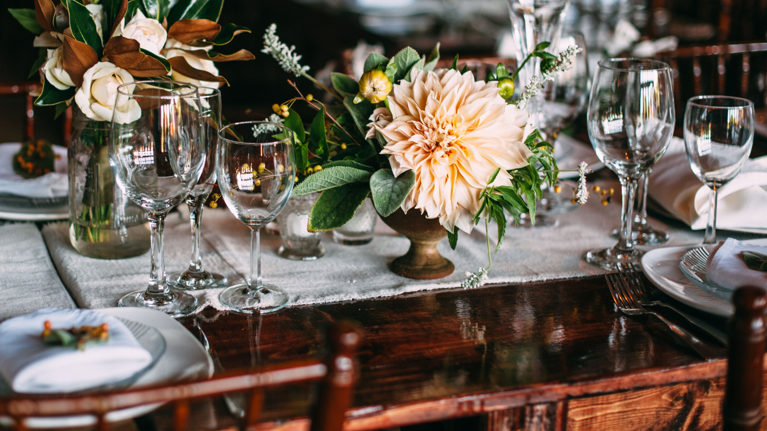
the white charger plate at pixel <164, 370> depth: 1.242 meters.
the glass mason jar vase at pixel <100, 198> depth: 1.536 meters.
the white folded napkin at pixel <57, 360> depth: 1.201 meters.
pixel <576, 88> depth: 1.737 meters.
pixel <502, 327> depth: 1.383 meters.
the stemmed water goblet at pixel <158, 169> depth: 1.372 meters.
